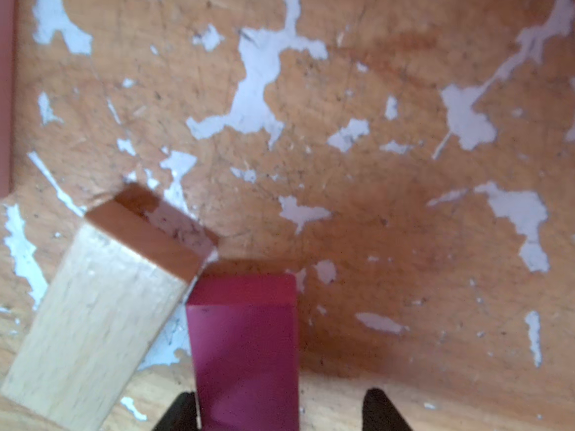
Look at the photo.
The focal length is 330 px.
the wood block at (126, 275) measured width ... 2.8 cm
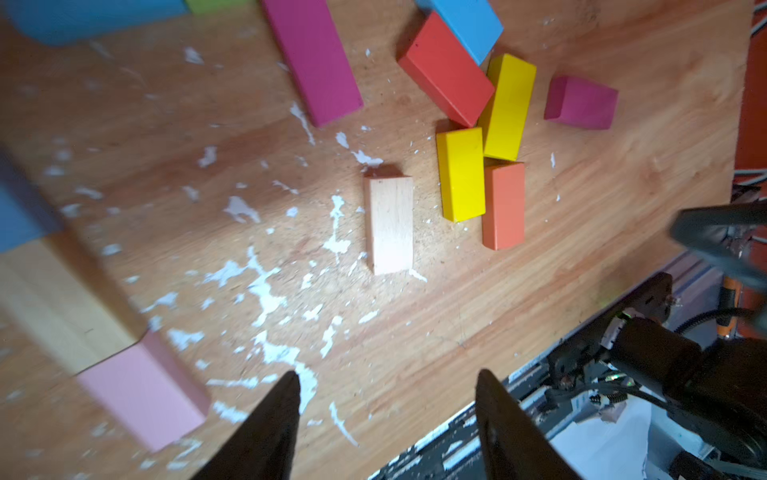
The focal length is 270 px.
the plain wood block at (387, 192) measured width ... 3.1 cm
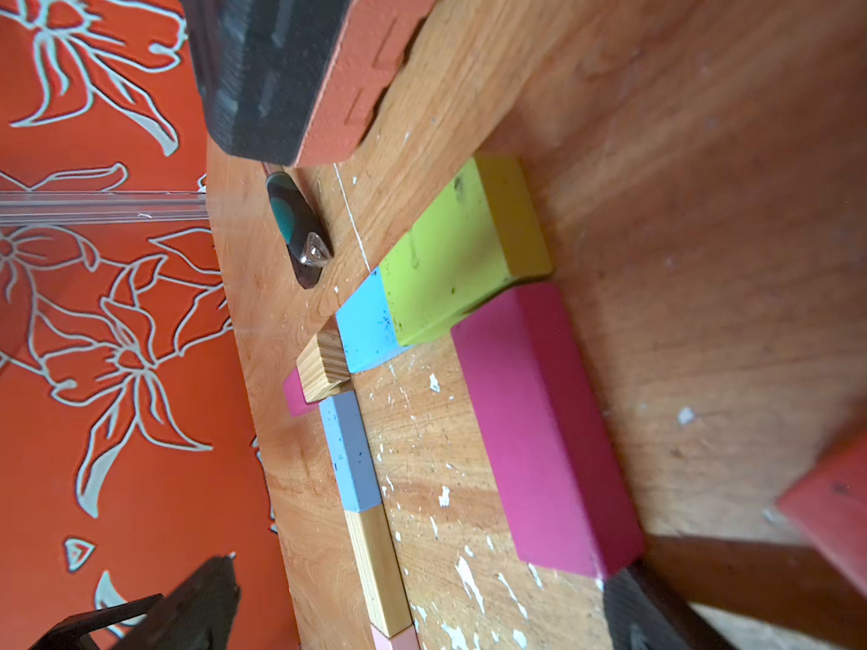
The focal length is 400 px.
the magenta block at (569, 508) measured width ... 3.0 cm
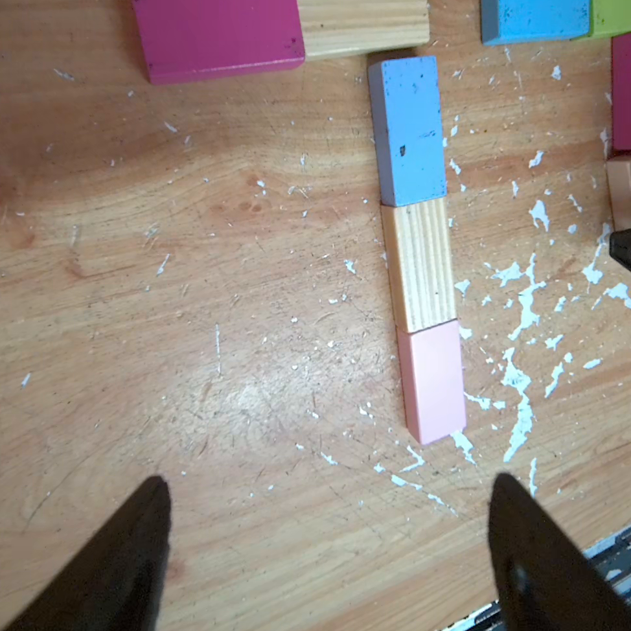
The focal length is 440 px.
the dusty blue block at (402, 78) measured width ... 3.1 cm
